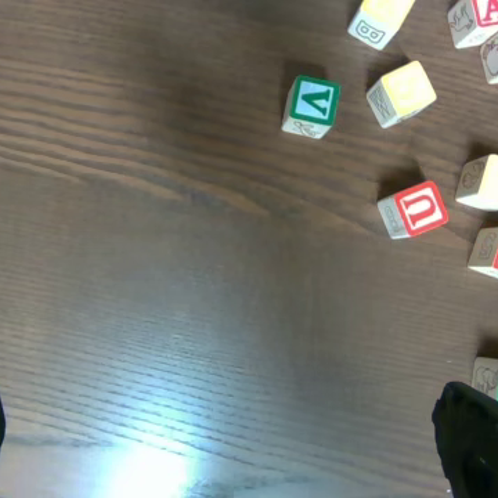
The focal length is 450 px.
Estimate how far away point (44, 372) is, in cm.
31.9
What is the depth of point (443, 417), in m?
0.089
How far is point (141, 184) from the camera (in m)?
0.324
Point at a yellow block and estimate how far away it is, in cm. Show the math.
Position in the image: (407, 83)
Edge pixels: (400, 69), (419, 109)
Size in the image = √((419 − 400)² + (109 − 69)²) = 44 px
Real size ≈ 3.0 cm
Depth = focal length × real size / size in the image = 450 × 3.0 / 44 = 30.7 cm
